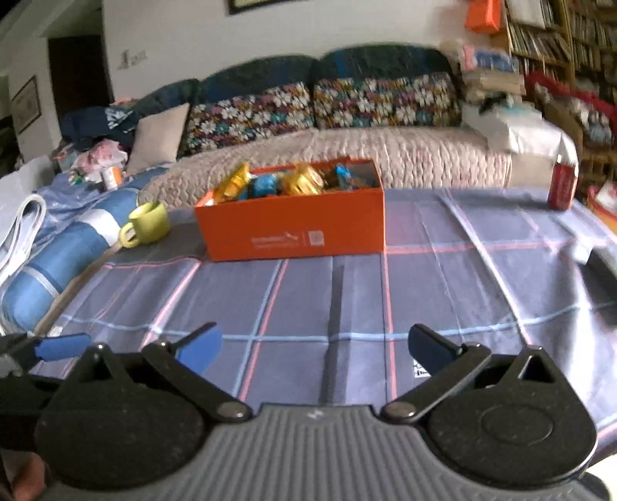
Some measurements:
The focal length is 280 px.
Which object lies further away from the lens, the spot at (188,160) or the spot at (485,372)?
the spot at (188,160)
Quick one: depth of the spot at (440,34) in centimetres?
roughly 132.3 cm
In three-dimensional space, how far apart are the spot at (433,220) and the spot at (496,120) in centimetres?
roughly 80.0 cm
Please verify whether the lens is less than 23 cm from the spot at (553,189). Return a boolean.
false
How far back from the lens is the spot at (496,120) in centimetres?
roughly 89.2 cm
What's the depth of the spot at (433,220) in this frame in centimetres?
roughly 49.0 cm
